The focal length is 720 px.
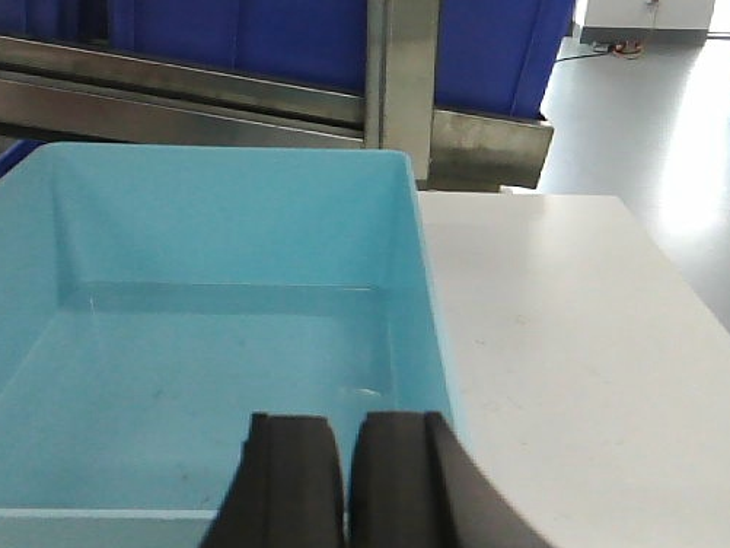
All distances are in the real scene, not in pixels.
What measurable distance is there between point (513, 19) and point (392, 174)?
1.034ft

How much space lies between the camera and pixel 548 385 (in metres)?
0.412

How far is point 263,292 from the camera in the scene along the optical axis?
1.607 ft

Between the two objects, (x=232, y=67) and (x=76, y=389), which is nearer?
(x=76, y=389)

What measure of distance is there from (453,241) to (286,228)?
14.5cm

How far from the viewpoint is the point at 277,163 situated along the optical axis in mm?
469

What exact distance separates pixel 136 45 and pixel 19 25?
113 millimetres

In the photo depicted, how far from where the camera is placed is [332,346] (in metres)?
0.435

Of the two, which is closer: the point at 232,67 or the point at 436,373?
the point at 436,373

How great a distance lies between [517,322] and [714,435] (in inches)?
5.18

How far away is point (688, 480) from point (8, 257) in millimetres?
374

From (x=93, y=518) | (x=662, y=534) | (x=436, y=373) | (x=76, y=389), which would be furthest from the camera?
(x=76, y=389)

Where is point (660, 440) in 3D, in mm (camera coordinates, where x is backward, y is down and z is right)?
(-375, 86, 151)

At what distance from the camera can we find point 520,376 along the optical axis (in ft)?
1.372

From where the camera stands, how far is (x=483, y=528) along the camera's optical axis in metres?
0.081

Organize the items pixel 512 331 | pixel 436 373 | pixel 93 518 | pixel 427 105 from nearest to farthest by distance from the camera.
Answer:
pixel 93 518 → pixel 436 373 → pixel 512 331 → pixel 427 105

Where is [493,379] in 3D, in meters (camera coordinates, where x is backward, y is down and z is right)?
(-0.416, 0.061, 0.074)

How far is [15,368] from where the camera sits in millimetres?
402

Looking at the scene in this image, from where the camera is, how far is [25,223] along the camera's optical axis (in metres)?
0.424

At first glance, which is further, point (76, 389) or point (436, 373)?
point (76, 389)

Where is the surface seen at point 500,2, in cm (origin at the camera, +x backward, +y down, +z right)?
(-68.3, -25.7, 12.8)

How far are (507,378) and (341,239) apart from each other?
147 millimetres

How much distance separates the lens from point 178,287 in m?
0.492
